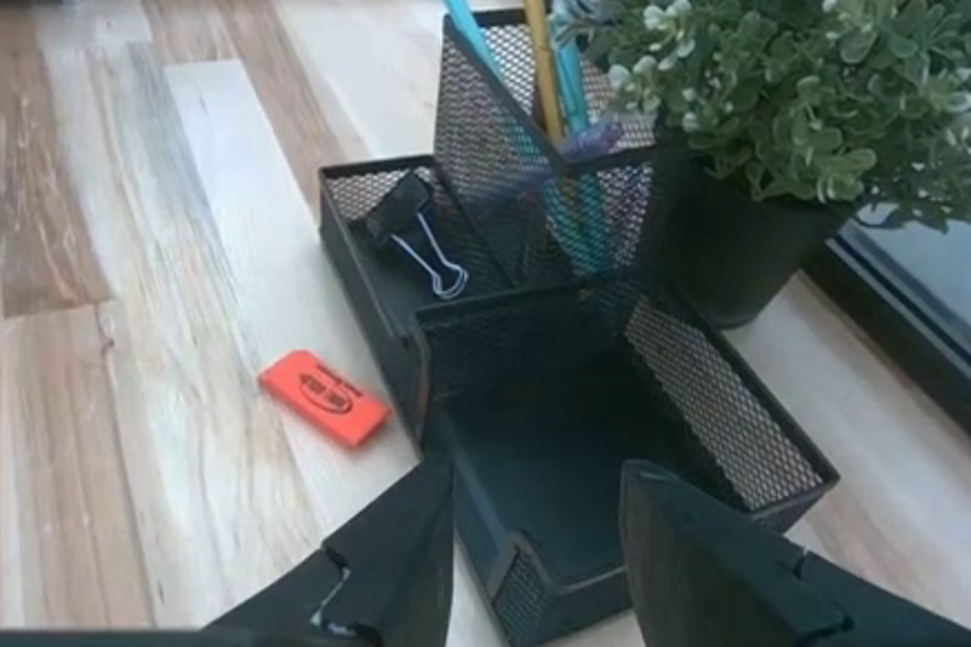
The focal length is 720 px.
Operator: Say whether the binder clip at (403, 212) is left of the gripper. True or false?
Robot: True.
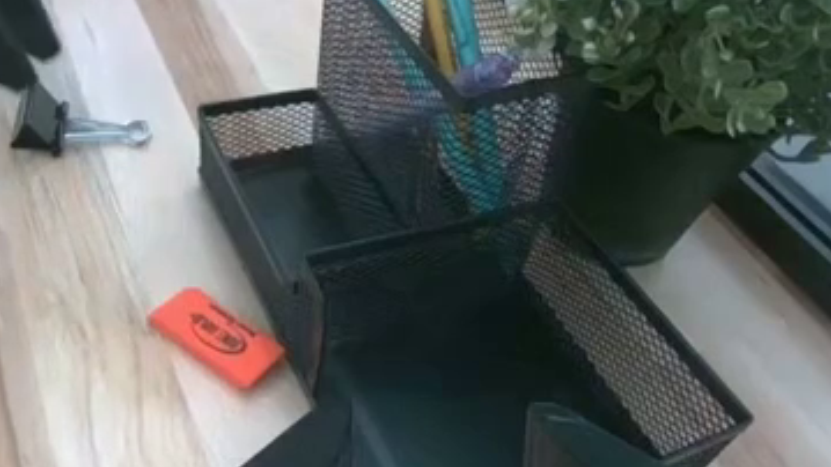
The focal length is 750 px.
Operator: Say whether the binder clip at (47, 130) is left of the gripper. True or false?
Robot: True.
